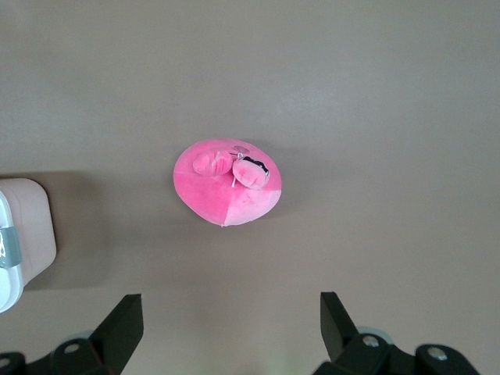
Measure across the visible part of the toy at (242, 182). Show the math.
Actual span ≈ 18.7 cm
Edges: (173, 182), (281, 182)
Span in pixels = 281 - 173 = 108 px
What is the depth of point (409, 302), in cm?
64.1
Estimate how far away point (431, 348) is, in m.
0.099
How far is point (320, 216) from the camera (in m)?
0.613
